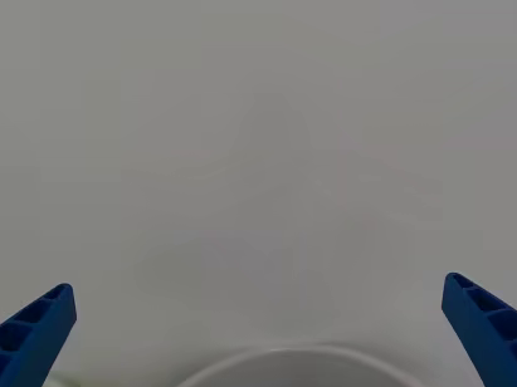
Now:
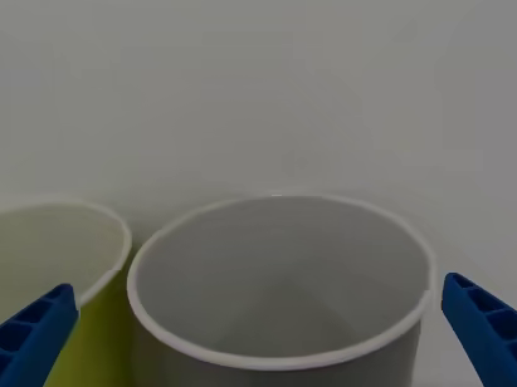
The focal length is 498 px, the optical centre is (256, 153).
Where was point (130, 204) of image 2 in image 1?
[96, 364]
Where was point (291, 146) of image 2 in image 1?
[290, 292]
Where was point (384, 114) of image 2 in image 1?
[405, 251]
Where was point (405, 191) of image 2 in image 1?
[432, 331]
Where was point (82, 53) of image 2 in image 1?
[14, 202]
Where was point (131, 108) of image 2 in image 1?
[85, 262]
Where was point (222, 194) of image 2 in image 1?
[208, 348]
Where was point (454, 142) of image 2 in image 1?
[492, 276]
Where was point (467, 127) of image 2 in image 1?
[507, 258]
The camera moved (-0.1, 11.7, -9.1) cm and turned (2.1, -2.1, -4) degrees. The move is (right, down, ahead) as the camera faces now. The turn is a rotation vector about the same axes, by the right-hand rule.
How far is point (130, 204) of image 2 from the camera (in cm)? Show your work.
In image 1: (96, 364)
Lens distortion: small
Without the rotation = (96, 364) rotated by (-2.1, 2.1, 4) degrees = (99, 372)
Shift in y = 372 − 204 = 168 px
Pixels from centre = 372 − 153 = 219 px
Depth = (focal length × move down − pixels from centre × move ahead) ÷ shift = (498 × 11.7 − 219 × (-9.1)) ÷ 168 = (5826.6 − (-1992.9)) ÷ 168 = 7819.5 ÷ 168 = 46.5 cm
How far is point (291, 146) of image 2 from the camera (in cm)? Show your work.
In image 1: (290, 292)
Lens distortion: small
Without the rotation = (290, 292) rotated by (-2.1, 2.1, 4) degrees = (298, 315)
Shift in y = 315 − 146 = 169 px
Pixels from centre = 315 − 153 = 162 px
Depth = (focal length × move down − pixels from centre × move ahead) ÷ shift = (498 × 11.7 − 162 × (-9.1)) ÷ 169 = (5826.6 − (-1474.2)) ÷ 169 = 7300.8 ÷ 169 = 43.2 cm
